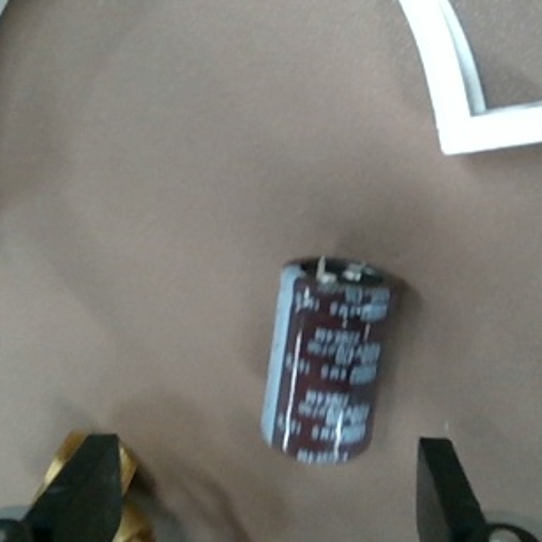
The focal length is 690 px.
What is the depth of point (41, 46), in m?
0.202
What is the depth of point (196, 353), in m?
0.206
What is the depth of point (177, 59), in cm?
19.1
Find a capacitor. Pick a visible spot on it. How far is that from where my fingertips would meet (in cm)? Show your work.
Where the fingertips would meet: at (266, 488), depth ≈ 16.4 cm
Capacitor: at (336, 302), depth ≈ 16.3 cm
Ahead = object depth - fingertip depth = 16.3 - 16.4 = -0.1 cm
Right of the fingertips ≈ 1.7 cm
Down from the fingertips ≈ -4.5 cm
Total distance = √(ahead² + right² + down²) = √((-0.1)² + 1.7² + (-4.5)²) = 4.8 cm
